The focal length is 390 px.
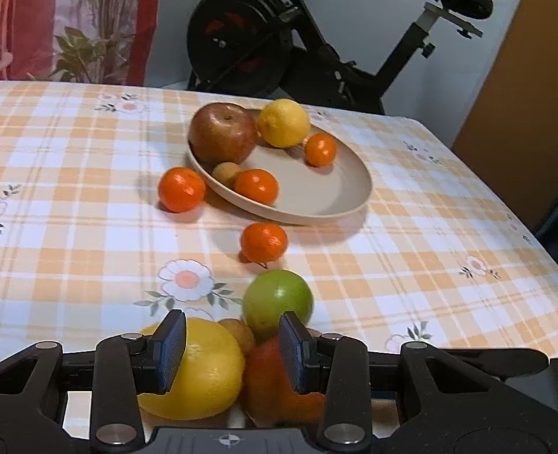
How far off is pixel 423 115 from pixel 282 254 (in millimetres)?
1358

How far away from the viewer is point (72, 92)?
0.427 meters

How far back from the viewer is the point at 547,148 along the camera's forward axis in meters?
0.762

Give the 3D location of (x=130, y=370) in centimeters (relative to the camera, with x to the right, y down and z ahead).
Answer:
(-3.4, 3.4, 8.2)

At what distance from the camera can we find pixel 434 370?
0.090m

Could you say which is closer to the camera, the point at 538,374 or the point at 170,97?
the point at 538,374

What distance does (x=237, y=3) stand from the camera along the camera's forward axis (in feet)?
4.146

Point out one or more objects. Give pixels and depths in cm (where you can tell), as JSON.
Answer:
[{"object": "exercise bike", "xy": [290, 32], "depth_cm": 126.7}, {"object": "lemon", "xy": [197, 377], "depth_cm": 17.1}, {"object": "red apple", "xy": [267, 388]}, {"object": "beige plate", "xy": [322, 198], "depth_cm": 39.3}]

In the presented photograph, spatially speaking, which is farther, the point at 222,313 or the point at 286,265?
the point at 286,265

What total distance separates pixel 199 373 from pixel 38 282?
139mm

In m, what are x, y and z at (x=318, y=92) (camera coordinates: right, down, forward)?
(0.154, -0.486, 1.355)

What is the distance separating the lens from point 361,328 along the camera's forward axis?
0.285 m

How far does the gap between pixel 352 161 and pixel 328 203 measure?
3.08 inches

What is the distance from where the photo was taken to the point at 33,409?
5.8 centimetres

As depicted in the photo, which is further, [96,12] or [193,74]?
[193,74]

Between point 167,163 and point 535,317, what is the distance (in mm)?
434

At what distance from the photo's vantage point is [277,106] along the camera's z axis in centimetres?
41.0

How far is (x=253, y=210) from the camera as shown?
12.80 inches
